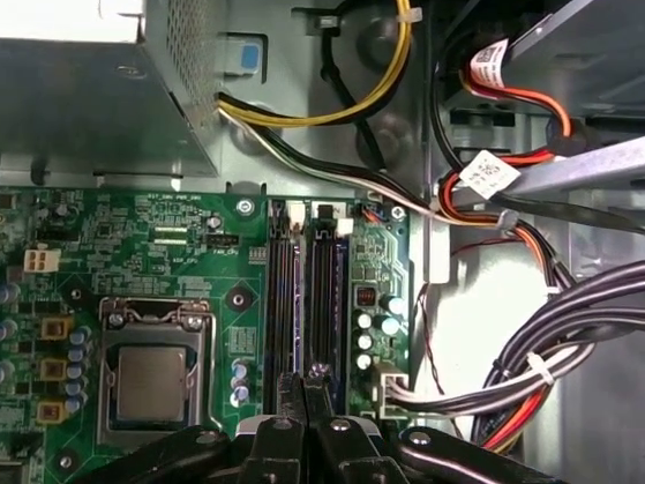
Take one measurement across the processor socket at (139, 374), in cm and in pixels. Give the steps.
Physical size ≈ 4.7 cm
Edges: (101, 373), (207, 376)
Apparent size = sqrt((207 - 101)^2 + (376 - 373)^2) = 106 px
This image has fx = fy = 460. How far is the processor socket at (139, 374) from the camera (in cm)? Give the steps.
Depth = focal length * physical size / apparent size = 460 * 4.7 / 106 = 20.4 cm
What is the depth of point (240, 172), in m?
0.23
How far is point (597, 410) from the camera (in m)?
0.23
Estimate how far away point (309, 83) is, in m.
0.23
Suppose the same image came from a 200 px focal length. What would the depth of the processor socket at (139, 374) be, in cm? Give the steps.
Depth = focal length * physical size / apparent size = 200 * 4.7 / 106 = 8.9 cm
